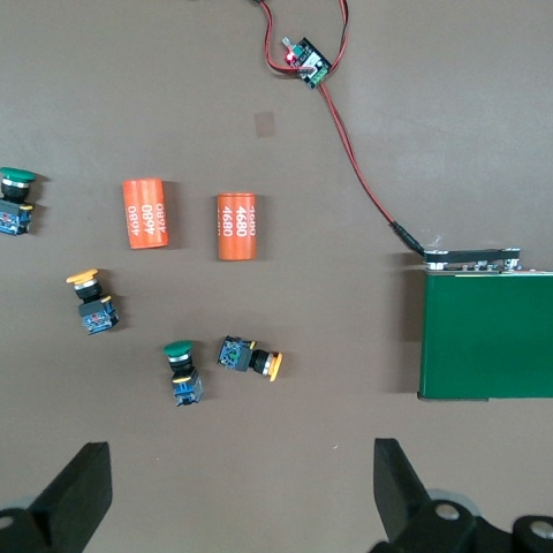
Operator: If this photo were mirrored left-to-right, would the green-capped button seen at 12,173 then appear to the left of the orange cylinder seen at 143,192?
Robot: no
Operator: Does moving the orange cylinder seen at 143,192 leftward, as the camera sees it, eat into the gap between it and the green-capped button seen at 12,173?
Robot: yes
